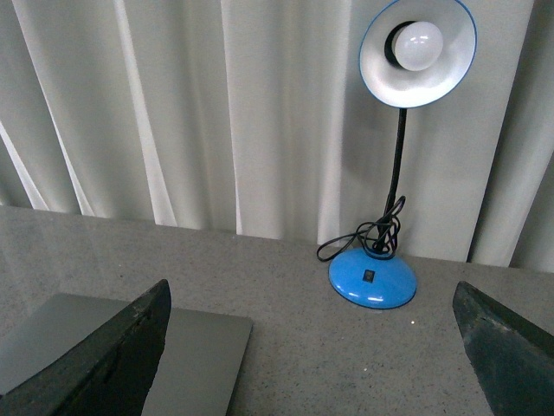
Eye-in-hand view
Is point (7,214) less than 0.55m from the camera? No.
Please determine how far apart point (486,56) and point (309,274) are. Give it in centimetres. 39.7cm.
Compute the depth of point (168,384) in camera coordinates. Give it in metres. 0.390m.
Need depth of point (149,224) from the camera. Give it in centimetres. 70.9cm.
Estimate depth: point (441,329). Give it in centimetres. 47.3cm.
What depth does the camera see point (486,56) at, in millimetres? 441mm.
